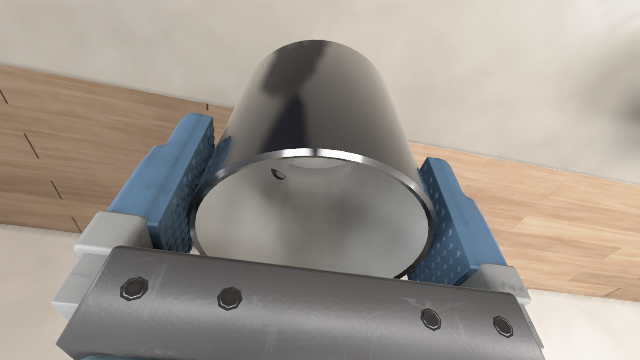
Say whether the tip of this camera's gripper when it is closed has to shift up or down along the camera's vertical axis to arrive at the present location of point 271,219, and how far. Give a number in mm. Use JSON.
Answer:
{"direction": "down", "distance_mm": 25}

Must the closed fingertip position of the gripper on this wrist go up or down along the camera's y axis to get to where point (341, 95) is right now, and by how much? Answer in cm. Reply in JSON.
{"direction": "up", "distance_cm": 2.5}

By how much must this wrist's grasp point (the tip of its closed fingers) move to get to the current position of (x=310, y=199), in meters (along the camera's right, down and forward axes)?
(-0.004, 0.016, 0.046)

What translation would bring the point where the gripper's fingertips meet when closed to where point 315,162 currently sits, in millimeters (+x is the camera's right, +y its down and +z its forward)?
(-1, -7, 62)

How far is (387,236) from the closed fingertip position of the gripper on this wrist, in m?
0.045

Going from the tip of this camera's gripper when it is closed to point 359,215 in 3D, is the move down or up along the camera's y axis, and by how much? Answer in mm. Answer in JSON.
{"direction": "down", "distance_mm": 23}

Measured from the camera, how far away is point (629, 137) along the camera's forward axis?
1.113 feet

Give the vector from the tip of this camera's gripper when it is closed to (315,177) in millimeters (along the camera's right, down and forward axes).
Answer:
(-1, 2, 60)

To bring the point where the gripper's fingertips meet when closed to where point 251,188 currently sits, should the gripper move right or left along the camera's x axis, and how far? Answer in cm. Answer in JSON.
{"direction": "left", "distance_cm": 3.5}

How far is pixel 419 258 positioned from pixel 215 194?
0.279 feet

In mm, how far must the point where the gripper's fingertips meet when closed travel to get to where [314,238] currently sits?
44

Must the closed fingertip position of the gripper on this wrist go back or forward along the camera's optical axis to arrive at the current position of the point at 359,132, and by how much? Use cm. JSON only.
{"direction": "back", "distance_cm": 4.4}

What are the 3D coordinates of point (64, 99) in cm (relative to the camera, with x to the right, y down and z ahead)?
(-97.5, -30.7, 113.1)

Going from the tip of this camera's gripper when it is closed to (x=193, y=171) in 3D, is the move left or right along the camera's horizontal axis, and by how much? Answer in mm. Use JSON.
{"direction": "left", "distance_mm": 40}

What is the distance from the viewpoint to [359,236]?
151mm

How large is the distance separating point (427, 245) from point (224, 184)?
0.088 m

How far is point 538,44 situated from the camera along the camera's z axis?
0.270 metres

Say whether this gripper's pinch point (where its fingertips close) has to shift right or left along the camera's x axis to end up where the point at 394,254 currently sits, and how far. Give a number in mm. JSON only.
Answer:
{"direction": "right", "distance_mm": 34}

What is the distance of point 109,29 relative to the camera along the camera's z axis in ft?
0.866

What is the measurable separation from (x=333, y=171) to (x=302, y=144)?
0.115m
